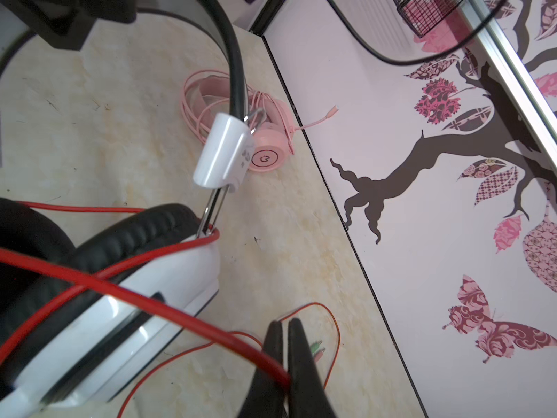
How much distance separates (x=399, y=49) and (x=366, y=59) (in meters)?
0.077

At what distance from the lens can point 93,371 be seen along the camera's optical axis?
10.0 centimetres

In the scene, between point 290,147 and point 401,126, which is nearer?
point 290,147

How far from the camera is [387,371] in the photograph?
1.797 feet

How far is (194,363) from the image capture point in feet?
1.015

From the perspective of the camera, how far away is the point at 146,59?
41.2 centimetres

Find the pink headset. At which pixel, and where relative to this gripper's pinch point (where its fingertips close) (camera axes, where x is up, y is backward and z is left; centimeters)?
[266, 152], offset (14.5, -33.0, 2.3)

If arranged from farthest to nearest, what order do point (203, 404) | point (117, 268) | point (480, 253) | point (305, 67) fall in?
point (305, 67) > point (480, 253) > point (203, 404) > point (117, 268)

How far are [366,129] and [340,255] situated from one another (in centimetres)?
31.0

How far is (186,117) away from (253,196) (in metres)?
0.179

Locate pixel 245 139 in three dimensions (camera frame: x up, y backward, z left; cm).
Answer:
(3.3, -11.6, 1.6)

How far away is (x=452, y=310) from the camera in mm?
552

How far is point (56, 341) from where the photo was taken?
92 millimetres

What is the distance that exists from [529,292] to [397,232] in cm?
25.8

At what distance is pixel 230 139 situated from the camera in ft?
0.365

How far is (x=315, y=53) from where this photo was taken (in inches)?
25.10

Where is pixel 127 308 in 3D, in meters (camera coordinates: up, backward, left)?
(-0.037, -0.097, 0.060)

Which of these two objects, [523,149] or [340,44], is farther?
[340,44]
